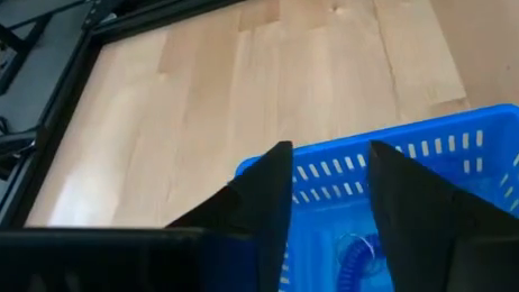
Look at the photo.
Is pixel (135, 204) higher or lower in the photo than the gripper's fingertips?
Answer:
In the photo, pixel (135, 204) appears lower than the gripper's fingertips.
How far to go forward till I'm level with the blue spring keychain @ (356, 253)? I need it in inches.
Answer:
That'd be 2.6 in.
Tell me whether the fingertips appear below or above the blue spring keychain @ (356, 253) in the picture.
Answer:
The fingertips appear above the blue spring keychain @ (356, 253) in the picture.
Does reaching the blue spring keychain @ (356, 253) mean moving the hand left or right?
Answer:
That's right.
